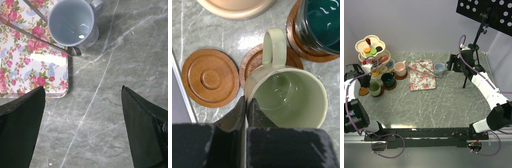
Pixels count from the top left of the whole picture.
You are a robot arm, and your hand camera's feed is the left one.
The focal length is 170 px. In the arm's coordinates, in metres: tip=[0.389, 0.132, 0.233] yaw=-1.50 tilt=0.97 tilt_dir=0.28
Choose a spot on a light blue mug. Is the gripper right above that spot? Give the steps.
Light blue mug: pixel (71, 22)
Where the gripper would land: (115, 84)
Offset right in the image ≈ -0.076 m
Offset up in the image ≈ 0.121 m
Image right, in the arm's axes = (cos(yaw), sin(yaw)) = (cos(-1.50), sin(-1.50)) = (0.071, -0.997)
Image up, in the arm's axes = (-sin(yaw), cos(yaw)) = (0.997, 0.071)
Move = offset right * image right + offset up * image up = -0.076 * (0.071, -0.997) + 0.121 * (0.997, 0.071) = (0.115, 0.084) m
Target = tip + move = (0.389, 0.132) + (0.115, 0.084) = (0.504, 0.216) m
Length of the move = sqrt(0.115^2 + 0.084^2) = 0.142 m
Lined up (within 0.02 m)? 0.142 >= 0.02, so no
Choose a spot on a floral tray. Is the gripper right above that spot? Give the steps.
Floral tray: pixel (14, 53)
Where the gripper would land: (115, 84)
Offset right in the image ≈ -0.256 m
Offset up in the image ≈ 0.076 m
Image right, in the arm's axes = (cos(yaw), sin(yaw)) = (cos(-1.50), sin(-1.50)) = (0.071, -0.997)
Image up, in the arm's axes = (-sin(yaw), cos(yaw)) = (0.997, 0.071)
Move = offset right * image right + offset up * image up = -0.256 * (0.071, -0.997) + 0.076 * (0.997, 0.071) = (0.058, 0.261) m
Target = tip + move = (0.389, 0.132) + (0.058, 0.261) = (0.447, 0.393) m
Length of the move = sqrt(0.058^2 + 0.261^2) = 0.267 m
Lined up (within 0.02 m)? 0.267 >= 0.02, so no
